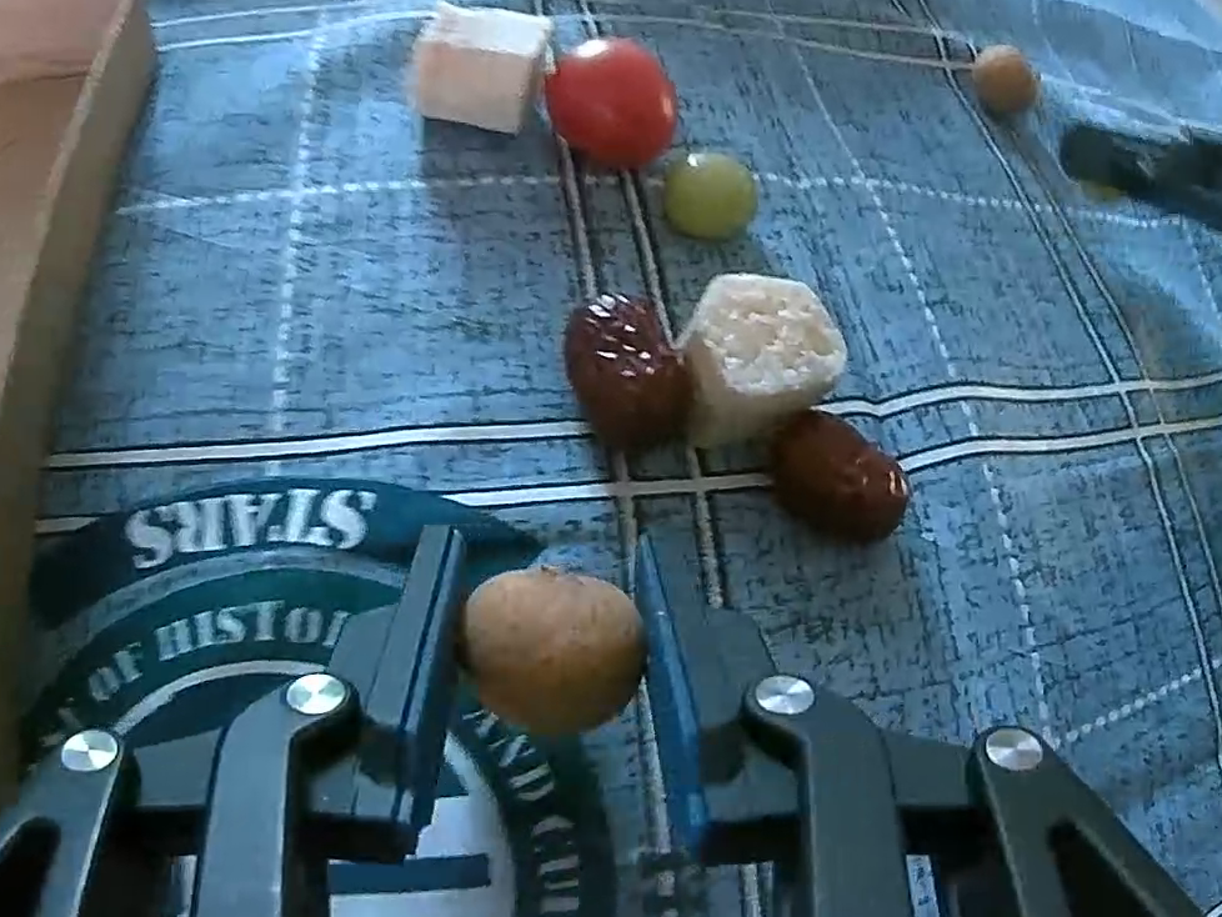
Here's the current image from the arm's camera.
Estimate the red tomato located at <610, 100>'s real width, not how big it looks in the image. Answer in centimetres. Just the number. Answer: 3.2
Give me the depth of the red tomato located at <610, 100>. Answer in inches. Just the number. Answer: 7.0
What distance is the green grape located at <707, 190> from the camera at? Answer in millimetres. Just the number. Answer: 176
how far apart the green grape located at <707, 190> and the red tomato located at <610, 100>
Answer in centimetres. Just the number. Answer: 3.2
